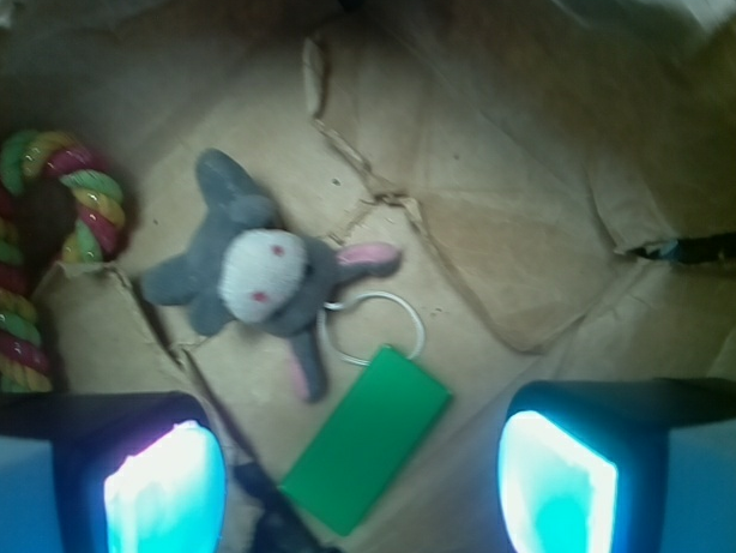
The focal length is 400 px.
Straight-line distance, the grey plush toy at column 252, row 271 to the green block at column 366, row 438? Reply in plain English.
My estimate is 6.8cm.
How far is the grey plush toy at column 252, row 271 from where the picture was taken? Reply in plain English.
Maybe 11.8cm.
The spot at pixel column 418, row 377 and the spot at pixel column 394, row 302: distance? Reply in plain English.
It comes to 3.1cm.
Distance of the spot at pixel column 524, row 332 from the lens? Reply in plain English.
Estimated at 14.1cm.
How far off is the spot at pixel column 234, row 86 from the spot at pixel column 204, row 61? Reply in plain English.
Just about 1.5cm.
